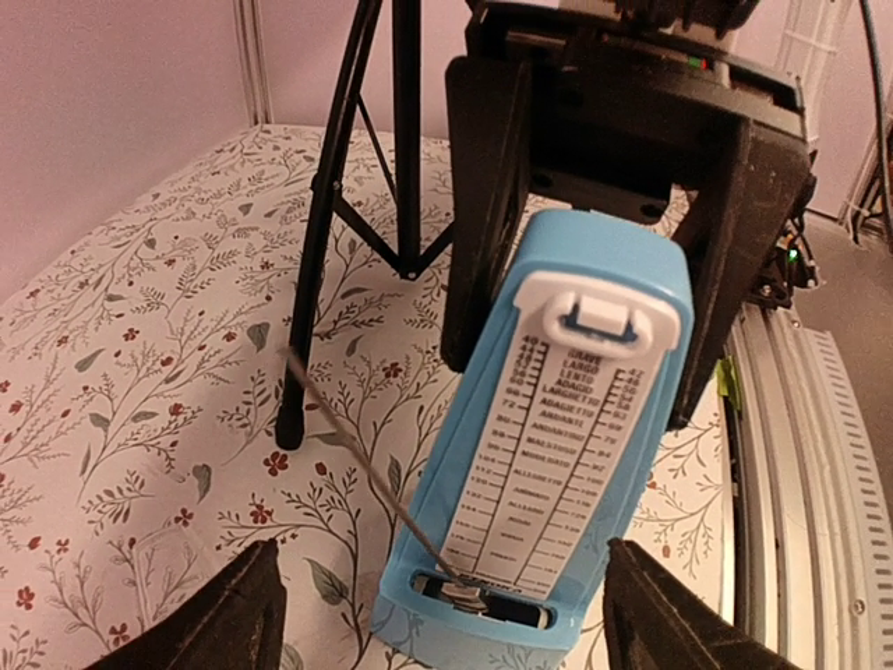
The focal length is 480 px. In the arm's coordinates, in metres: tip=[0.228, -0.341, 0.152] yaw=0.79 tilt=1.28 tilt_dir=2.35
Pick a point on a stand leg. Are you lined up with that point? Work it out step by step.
Stand leg: pixel (327, 184)
Spot straight below the gripper: (435, 648)
Error right in the image ~ -0.061 m
Error up in the image ~ 0.194 m
Image right, in the arm's axes = (cos(yaw), sin(yaw)) = (cos(0.79), sin(0.79)) = (0.704, 0.710)
Image up, in the arm's axes = (-sin(yaw), cos(yaw)) = (-0.710, 0.704)
Move = error right * image right + error up * image up = -0.061 * (0.704, 0.710) + 0.194 * (-0.710, 0.704) = (-0.181, 0.093) m
New position = tip + move = (0.228, -0.341) + (-0.181, 0.093) = (0.047, -0.248) m
Distance to move = sqrt((-0.181)**2 + 0.093**2) = 0.203 m
Lined up (within 0.02 m)? 0.203 >= 0.02, so no
